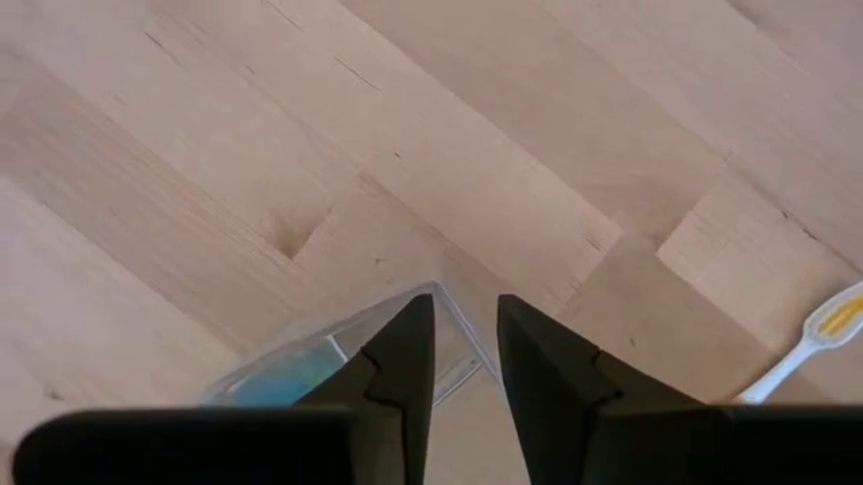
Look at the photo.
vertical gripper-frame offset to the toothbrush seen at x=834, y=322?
Approximately 37 millimetres down.

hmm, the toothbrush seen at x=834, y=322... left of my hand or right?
I'd say right.

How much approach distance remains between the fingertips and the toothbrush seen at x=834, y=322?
About 57 millimetres.

